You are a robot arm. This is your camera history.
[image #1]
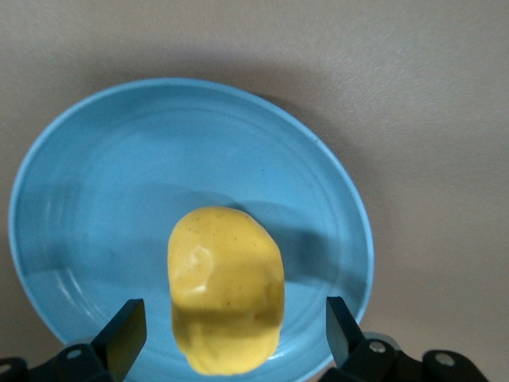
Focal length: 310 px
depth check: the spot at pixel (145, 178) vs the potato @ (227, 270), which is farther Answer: the spot at pixel (145, 178)
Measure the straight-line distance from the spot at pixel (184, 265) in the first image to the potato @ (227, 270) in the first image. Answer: 2.1 centimeters
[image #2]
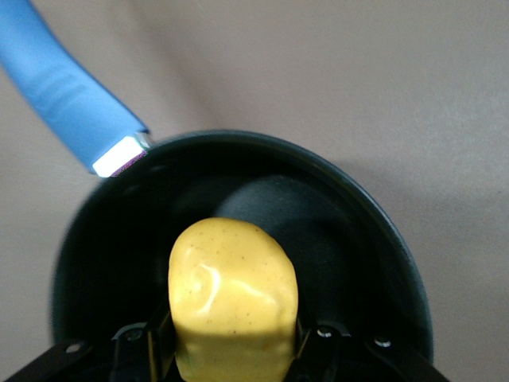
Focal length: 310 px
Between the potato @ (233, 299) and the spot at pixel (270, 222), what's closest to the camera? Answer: the potato @ (233, 299)
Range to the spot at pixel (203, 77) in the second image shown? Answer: 21.6 centimeters
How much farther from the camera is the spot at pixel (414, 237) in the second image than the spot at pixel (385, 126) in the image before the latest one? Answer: 3.1 centimeters
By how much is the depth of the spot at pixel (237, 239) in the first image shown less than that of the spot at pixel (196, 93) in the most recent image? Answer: 6.7 centimeters
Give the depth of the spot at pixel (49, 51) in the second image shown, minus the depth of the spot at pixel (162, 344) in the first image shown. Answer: -6.9 centimeters
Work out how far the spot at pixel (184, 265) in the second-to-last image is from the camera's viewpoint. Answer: 14.6 centimeters
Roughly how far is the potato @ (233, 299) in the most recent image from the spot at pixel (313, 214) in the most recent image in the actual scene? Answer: 9.3 centimeters
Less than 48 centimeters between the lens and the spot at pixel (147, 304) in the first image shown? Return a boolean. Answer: true
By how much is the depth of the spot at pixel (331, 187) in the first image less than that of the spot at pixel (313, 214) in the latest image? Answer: 3.4 centimeters
